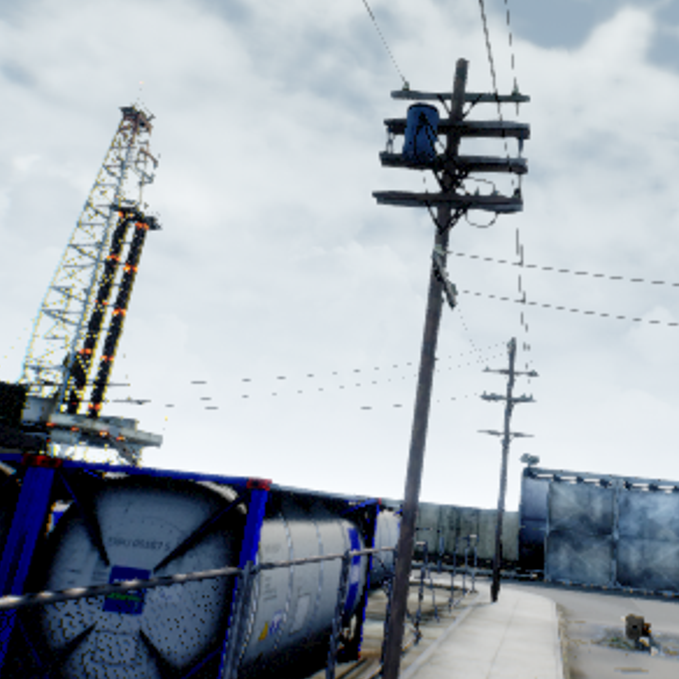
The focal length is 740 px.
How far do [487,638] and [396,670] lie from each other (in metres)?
10.5

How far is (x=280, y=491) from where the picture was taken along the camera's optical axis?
11.6 metres

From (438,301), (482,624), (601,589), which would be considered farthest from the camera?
(601,589)

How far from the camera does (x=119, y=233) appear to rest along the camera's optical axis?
68559 mm

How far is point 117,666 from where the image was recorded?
9.83 meters

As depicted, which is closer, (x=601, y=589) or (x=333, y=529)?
(x=333, y=529)

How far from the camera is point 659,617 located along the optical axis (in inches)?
1168

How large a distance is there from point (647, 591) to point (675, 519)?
14.5 feet

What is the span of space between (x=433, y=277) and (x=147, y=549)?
5.15 meters

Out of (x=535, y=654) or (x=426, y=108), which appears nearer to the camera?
(x=426, y=108)

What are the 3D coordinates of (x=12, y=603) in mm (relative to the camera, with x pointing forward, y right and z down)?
(4452, -1639, 1347)

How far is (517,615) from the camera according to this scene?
81.0 feet

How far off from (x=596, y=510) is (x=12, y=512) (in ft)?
131

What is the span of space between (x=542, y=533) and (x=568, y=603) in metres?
13.2

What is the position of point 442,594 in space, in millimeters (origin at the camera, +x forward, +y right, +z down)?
(29205, 4240, 9525)

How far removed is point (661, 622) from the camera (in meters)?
28.1

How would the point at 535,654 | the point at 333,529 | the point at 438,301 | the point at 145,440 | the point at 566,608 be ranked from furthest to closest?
the point at 145,440 → the point at 566,608 → the point at 535,654 → the point at 333,529 → the point at 438,301

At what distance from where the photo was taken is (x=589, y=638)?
22.3 m

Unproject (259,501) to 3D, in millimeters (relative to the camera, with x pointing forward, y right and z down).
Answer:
(9774, -864, 1938)

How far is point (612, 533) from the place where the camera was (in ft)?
144

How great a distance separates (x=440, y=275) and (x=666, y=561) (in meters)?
39.3

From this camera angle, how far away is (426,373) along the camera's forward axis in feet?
35.1

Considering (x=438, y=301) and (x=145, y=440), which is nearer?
(x=438, y=301)
